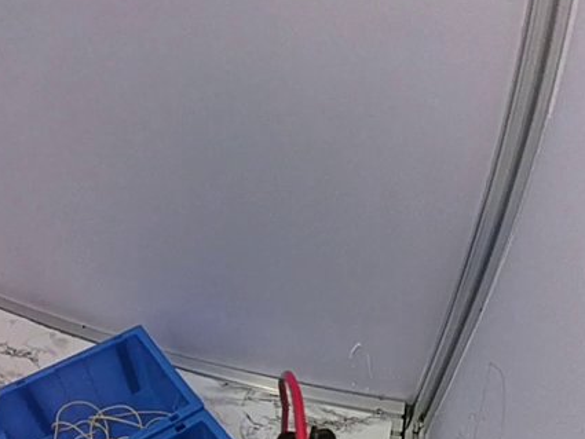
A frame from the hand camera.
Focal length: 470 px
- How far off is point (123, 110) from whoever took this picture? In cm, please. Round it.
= 49
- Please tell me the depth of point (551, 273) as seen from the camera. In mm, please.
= 312
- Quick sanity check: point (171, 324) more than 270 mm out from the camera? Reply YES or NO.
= YES
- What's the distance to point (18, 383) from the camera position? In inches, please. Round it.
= 19
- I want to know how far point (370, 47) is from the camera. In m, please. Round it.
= 0.40
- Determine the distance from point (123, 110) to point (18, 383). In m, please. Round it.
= 0.34
